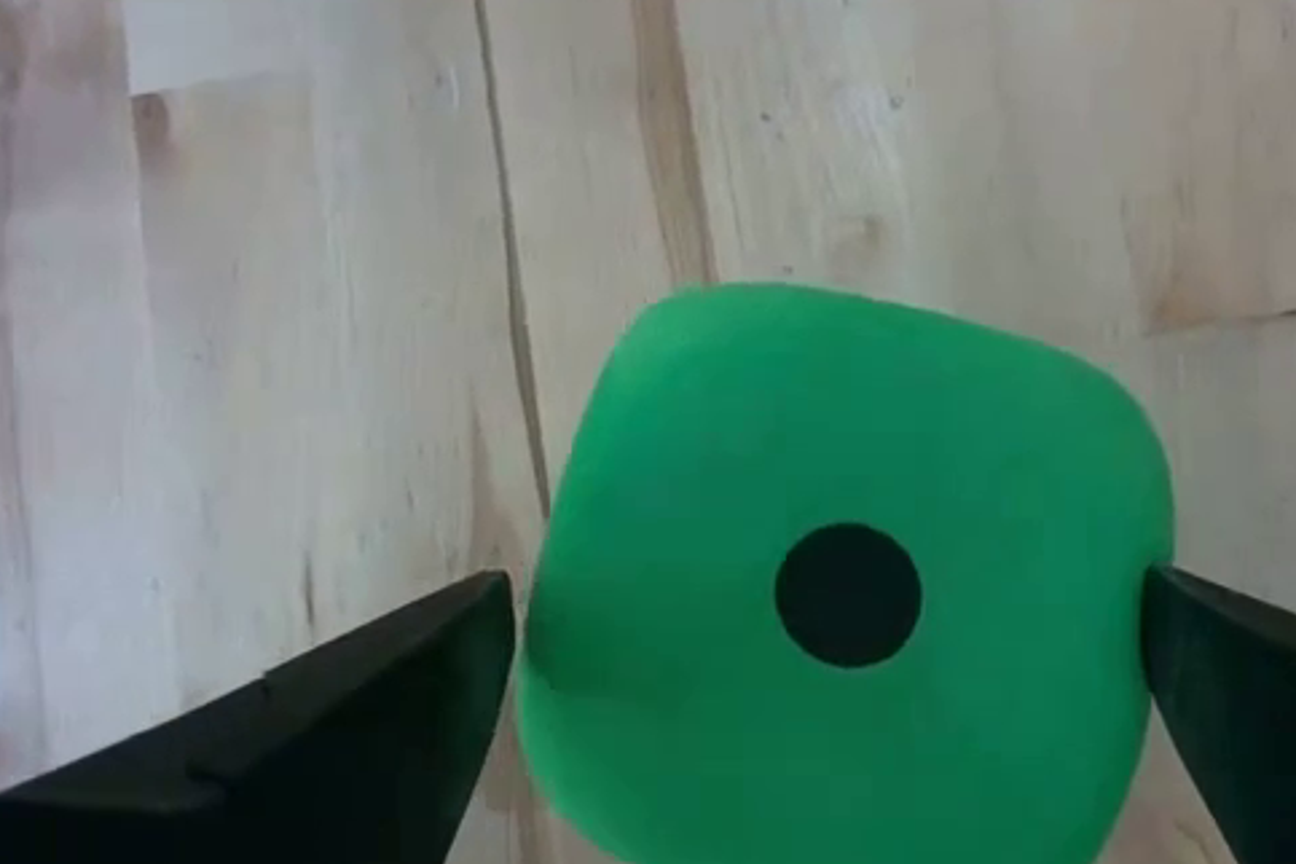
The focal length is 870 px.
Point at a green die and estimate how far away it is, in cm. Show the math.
Position in the image: (835, 698)
Opposite edges: (549, 539), (1145, 688)
Apparent size = √((1145 - 549)² + (688 - 539)²) = 614 px
True size ≈ 7.5 cm
Depth = focal length × true size / apparent size = 870 × 7.5 / 614 = 10.6 cm
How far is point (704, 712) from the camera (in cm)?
10.2
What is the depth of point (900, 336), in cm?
10.8
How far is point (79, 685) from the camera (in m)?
0.189
